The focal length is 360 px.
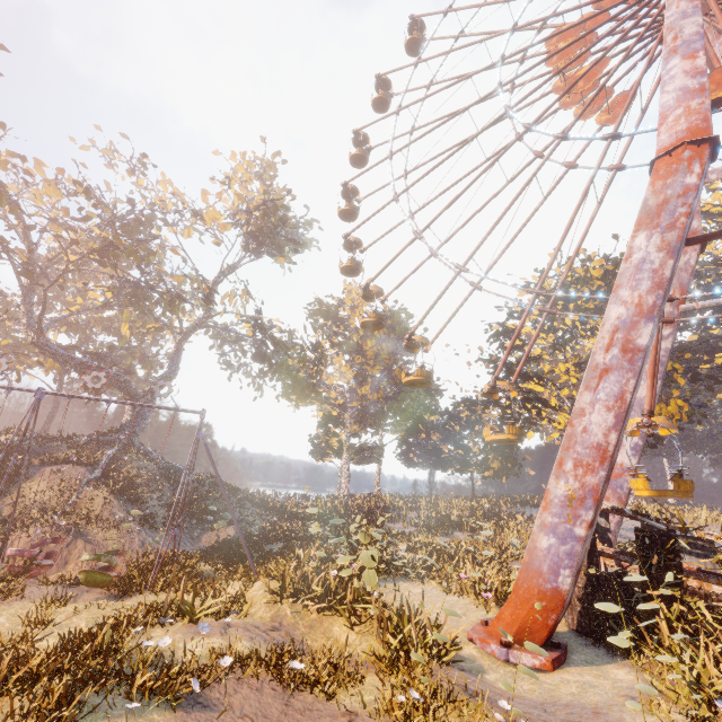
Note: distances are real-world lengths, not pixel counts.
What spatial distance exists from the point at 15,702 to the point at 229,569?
40.1 ft

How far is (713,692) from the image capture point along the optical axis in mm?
6910

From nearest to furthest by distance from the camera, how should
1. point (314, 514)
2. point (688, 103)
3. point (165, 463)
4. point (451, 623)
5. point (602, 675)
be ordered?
point (602, 675) → point (451, 623) → point (688, 103) → point (165, 463) → point (314, 514)

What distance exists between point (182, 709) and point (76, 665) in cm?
178

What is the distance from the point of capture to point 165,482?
2456 cm

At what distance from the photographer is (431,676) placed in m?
6.69

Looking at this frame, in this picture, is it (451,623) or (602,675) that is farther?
(451,623)

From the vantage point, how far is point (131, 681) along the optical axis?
5.73 metres

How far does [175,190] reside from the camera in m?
29.0

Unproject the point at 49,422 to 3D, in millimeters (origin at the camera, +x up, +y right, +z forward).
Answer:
(-7771, -39423, 45625)

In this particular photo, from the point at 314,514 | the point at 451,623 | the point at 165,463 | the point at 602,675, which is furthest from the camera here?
the point at 314,514

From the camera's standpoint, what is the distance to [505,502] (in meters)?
41.6

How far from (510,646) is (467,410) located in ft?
88.0

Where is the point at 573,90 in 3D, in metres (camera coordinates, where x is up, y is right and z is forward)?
(13.83, 10.89, 18.48)

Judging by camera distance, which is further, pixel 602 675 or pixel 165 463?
pixel 165 463

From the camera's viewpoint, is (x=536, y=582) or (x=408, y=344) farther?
(x=408, y=344)

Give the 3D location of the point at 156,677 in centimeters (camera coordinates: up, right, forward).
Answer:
(-504, -326, 575)

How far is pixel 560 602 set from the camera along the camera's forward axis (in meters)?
9.34

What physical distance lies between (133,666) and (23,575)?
7.65 meters

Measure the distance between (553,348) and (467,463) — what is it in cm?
1316

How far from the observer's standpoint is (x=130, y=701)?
216 inches

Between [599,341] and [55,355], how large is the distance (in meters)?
31.1

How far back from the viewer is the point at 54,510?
17.6 meters
